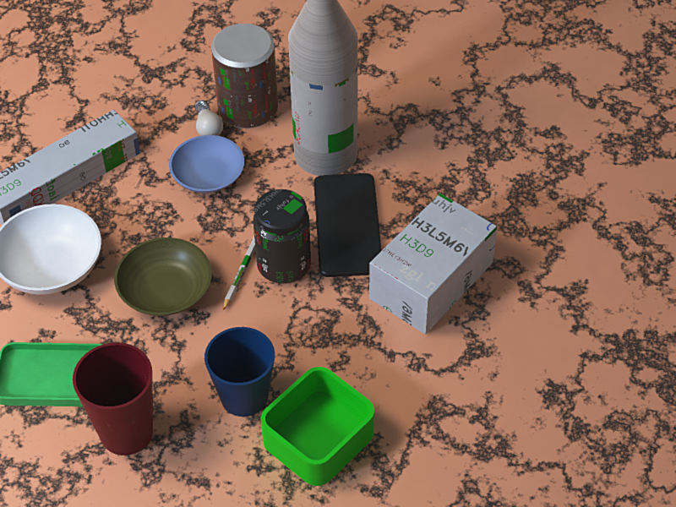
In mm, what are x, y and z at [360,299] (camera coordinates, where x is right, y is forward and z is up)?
(25, 1534, -51)

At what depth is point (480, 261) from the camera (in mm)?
1527

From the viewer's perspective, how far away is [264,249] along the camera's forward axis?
1505 millimetres

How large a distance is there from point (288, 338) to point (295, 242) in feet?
0.343

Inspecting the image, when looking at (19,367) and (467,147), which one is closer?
(19,367)

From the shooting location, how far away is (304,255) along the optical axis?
59.91 inches

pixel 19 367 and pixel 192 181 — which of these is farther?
pixel 192 181

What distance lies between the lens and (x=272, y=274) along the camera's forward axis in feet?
5.024

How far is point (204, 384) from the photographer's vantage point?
4.814 ft

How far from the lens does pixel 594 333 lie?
1.503 metres

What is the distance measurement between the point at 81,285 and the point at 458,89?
0.527 meters

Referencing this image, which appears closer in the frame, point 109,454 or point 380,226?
point 109,454

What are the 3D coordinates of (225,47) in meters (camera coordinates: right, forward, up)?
(-0.131, 1.625, 0.239)

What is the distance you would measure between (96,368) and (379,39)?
63.4 cm

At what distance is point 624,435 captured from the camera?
142.4 centimetres

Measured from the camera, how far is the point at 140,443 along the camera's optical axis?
140.6cm

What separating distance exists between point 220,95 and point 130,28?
21.6 centimetres
